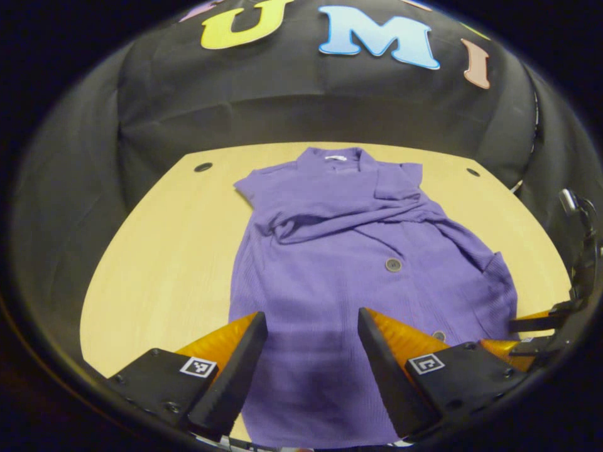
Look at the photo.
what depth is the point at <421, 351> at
7.0 centimeters
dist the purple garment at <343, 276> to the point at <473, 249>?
21.4 centimeters
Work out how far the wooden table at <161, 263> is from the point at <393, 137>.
75.1 centimeters
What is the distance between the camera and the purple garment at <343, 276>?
23.1 centimeters
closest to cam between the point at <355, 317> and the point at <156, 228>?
the point at <355, 317>
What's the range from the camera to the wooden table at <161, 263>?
26.5 centimeters
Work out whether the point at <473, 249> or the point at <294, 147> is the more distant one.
the point at <294, 147>
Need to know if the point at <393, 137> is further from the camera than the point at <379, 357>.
yes
